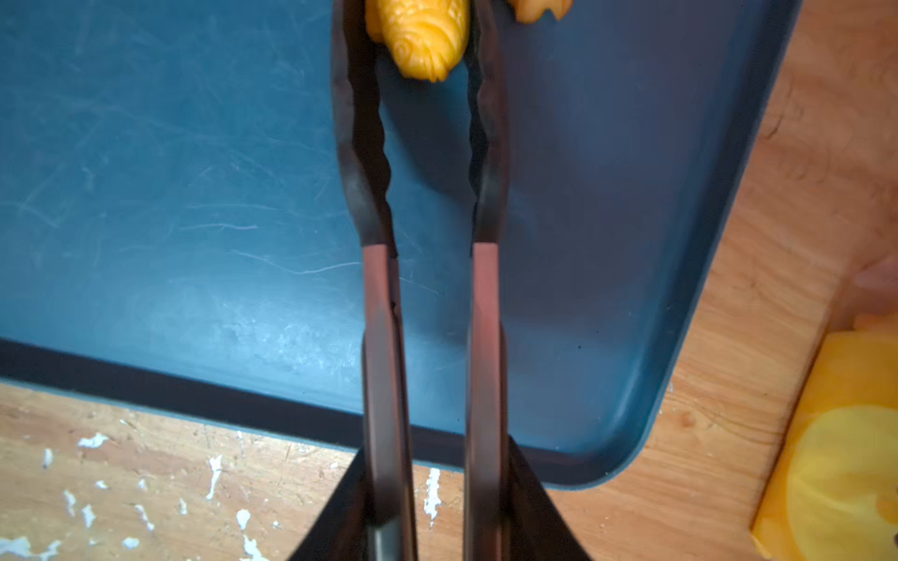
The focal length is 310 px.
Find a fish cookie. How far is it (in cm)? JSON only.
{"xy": [422, 34], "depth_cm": 10.2}
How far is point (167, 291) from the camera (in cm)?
12.9
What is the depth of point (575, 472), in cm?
15.3
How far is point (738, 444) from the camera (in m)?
0.169
